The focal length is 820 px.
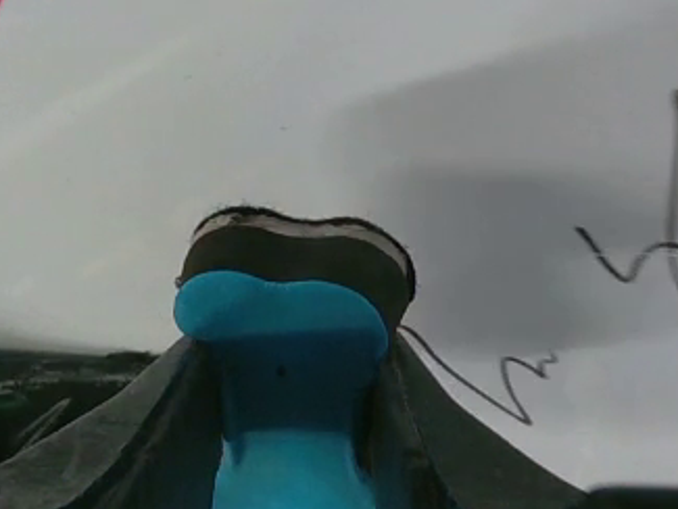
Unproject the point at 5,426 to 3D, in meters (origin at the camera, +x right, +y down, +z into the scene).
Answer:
(-0.091, 0.047, 0.222)

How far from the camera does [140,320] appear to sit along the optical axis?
0.216m

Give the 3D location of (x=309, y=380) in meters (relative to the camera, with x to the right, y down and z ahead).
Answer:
(-0.004, 0.017, 0.113)

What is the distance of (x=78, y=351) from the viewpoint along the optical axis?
22.5 centimetres

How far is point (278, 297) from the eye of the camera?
122mm

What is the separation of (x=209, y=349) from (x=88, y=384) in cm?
9.6

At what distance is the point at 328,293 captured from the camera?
121mm

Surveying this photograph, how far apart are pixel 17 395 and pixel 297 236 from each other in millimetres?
122

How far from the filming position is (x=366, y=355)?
0.123 metres

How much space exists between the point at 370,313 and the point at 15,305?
5.30 inches

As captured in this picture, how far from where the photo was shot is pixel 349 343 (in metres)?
0.122

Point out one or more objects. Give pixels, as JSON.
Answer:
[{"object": "blue eraser", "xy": [286, 405]}]

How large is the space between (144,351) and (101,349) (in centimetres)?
1.3

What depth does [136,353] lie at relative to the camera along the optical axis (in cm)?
21.9

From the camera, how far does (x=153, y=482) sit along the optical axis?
7.9 centimetres
